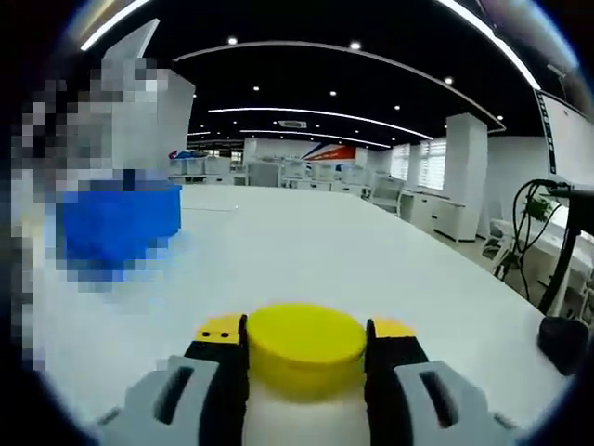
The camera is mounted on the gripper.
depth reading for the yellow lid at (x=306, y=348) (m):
0.07
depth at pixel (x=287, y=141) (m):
5.40
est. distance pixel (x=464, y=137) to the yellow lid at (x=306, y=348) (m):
4.39
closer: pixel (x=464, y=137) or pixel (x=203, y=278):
pixel (x=203, y=278)
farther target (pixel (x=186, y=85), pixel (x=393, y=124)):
pixel (x=393, y=124)
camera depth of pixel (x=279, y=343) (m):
0.08
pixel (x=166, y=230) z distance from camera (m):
0.23
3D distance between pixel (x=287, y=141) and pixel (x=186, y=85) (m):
3.43
